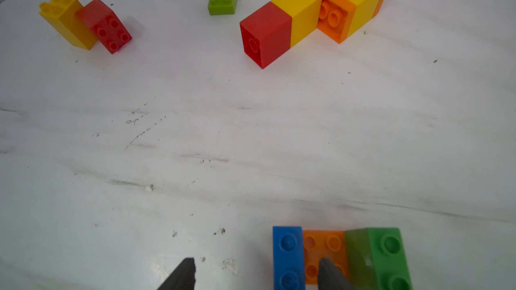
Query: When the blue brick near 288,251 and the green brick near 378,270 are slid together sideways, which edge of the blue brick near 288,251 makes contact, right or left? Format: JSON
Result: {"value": "right"}
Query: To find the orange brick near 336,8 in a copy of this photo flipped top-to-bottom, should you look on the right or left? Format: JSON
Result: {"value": "right"}
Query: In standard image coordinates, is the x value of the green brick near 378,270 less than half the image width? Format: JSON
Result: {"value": "no"}
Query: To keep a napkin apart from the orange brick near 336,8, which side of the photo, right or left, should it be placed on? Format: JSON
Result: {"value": "left"}
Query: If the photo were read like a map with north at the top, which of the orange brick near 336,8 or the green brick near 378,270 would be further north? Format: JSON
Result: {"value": "the orange brick"}
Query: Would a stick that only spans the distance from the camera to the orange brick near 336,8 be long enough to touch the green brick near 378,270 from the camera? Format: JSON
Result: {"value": "yes"}
